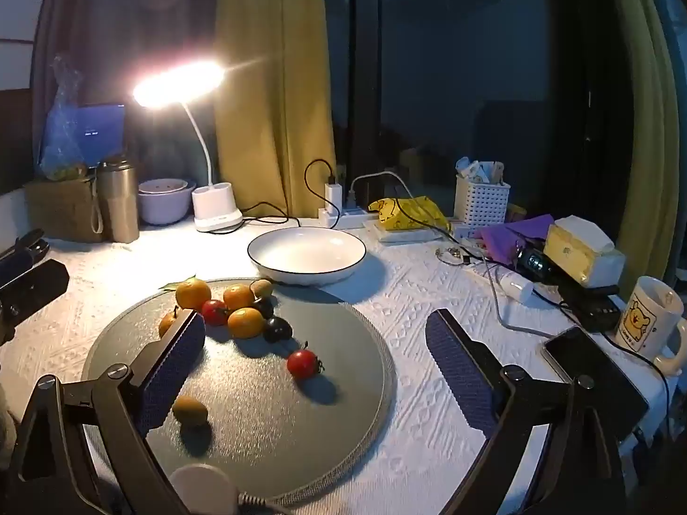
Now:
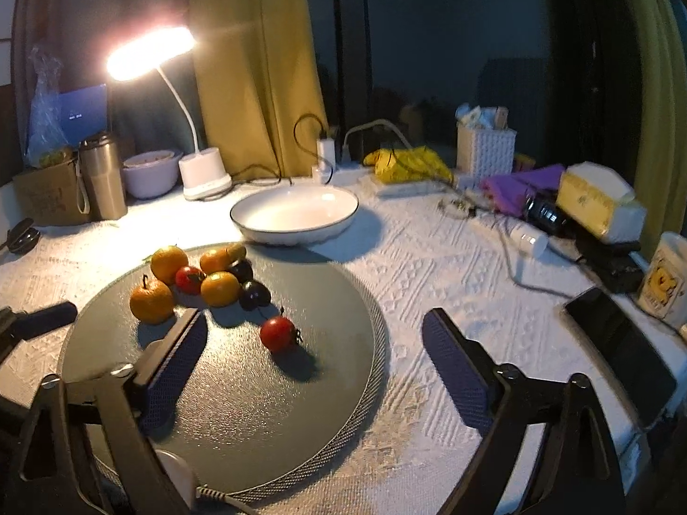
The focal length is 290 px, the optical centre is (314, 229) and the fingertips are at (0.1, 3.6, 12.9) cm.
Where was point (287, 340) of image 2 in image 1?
[312, 370]
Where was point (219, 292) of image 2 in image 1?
[245, 326]
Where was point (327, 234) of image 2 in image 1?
[339, 276]
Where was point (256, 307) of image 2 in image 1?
[278, 341]
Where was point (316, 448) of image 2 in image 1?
[340, 459]
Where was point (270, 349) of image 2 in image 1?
[295, 377]
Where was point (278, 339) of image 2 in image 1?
[304, 368]
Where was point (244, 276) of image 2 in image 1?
[267, 312]
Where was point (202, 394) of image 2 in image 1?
[236, 415]
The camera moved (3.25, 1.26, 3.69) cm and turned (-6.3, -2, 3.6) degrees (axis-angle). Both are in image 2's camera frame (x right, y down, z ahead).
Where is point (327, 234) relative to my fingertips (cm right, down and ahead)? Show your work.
Match in image 1: (339, 276)
Lens distortion: small
Corrected for the turn = (339, 276) rotated by (6.3, 2, -3.6) degrees = (351, 242)
Shift in x = 351 − 327 = 24 px
Pixels from centre = 351 − 314 = 37 px
Depth = (focal length × move right − pixels from centre × move ahead) / shift = (290 × 3.25 − 37 × 3.69) / 24 = (942.5 − 136.53) / 24 = 805.97 / 24 = 33.6 cm
Right of the camera = (x − centre x) × depth / focal length = (327 − 314) × 33.6 / 290 = 1.5 cm
Down from the camera = (y − centre y) × depth / focal length = (234 − 229) × 33.6 / 290 = 0.6 cm
Offset = (right, down, depth) − fingertips = (1.5, 0.6, 33.6) − (0.1, 3.6, 12.9) = (1.4, -3.0, 20.7) cm
Between the fingers? no
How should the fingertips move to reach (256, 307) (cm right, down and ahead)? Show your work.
Match in image 1: (278, 341)
Lens distortion: small
Corrected for the turn = (278, 341) rotated by (6.3, 2, -3.6) degrees = (295, 307)
Shift in x = 295 − 256 = 39 px
Pixels from centre = 295 − 314 = -19 px
Depth = (focal length × move right − pixels from centre × move ahead) / shift = (290 × 3.25 − (-19) × 3.69) / 39 = (942.5 − (-70.11)) / 39 = 1012.61 / 39 = 26.0 cm
Right of the camera ≈ -5.3 cm
Down from the camera ≈ 7.3 cm
Offset = (right, down, depth) − fingertips = (-5.3, 7.3, 26.0) − (0.1, 3.6, 12.9) = (-5.4, 3.7, 13.1) cm
Between the fingers? no
